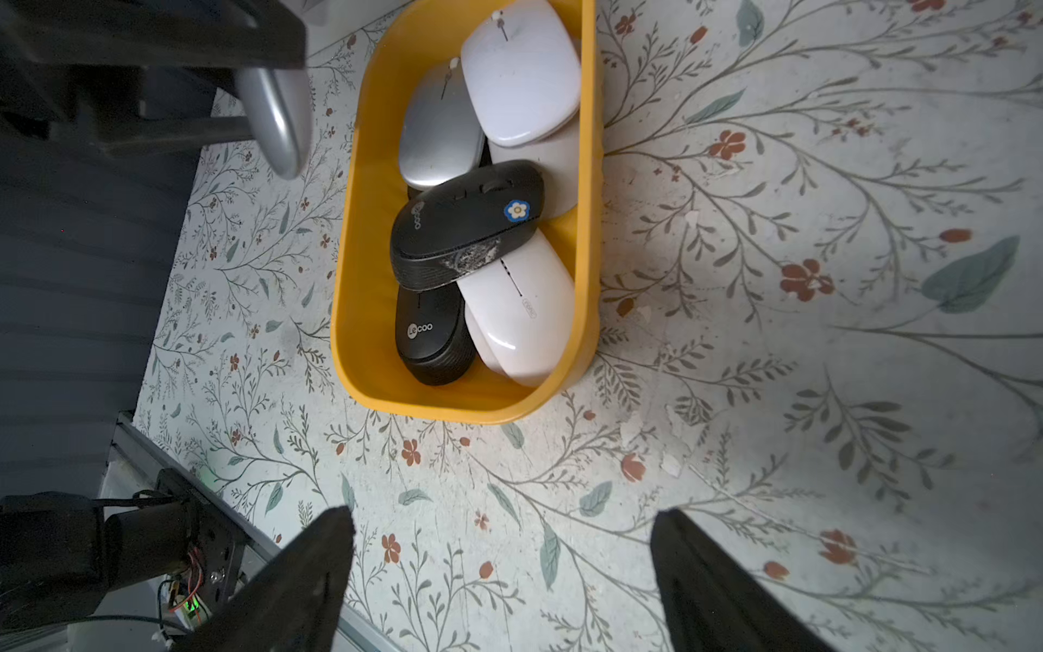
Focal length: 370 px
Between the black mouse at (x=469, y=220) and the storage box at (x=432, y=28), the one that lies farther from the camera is the storage box.
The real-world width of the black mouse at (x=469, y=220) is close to 48 mm.
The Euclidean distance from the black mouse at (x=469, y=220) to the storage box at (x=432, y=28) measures 147 mm.
